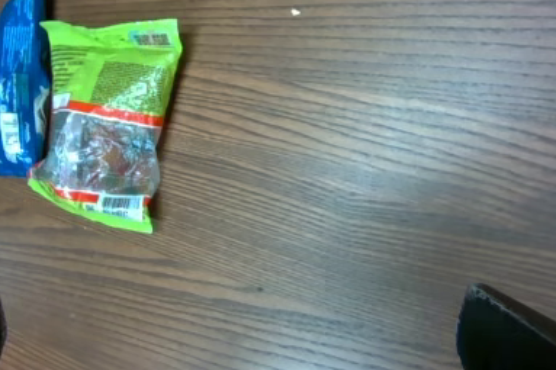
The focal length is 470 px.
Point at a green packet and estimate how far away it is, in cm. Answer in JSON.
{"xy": [113, 63], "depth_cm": 39.5}
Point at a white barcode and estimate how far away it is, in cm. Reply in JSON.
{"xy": [121, 205], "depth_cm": 39.6}
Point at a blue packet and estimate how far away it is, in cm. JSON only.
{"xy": [18, 70], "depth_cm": 42.4}
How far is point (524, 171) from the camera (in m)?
0.30
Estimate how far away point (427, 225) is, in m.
0.32
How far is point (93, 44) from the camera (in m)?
0.41
